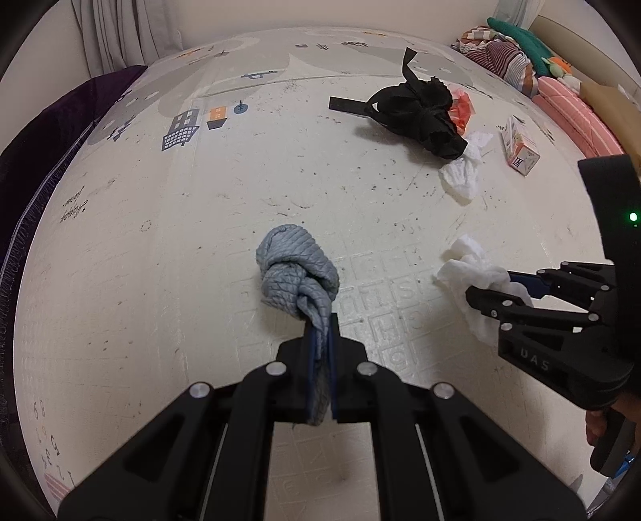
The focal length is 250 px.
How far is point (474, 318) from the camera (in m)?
0.16
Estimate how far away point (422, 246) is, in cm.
20.0
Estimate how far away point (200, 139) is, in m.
0.26
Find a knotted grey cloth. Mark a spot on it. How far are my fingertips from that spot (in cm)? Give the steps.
Where the fingertips would meet: at (321, 323), depth ≈ 13.1 cm
Knotted grey cloth: at (299, 277), depth ≈ 11.3 cm
Forward = object depth − fingertip depth = 11.3 − 13.1 = -1.8 cm
Right of the fingertips ≈ -1.0 cm
Down from the fingertips ≈ -2.6 cm
Total distance = √(forward² + right² + down²) = √((-1.8)² + (-1.0)² + (-2.6)²) = 3.3 cm
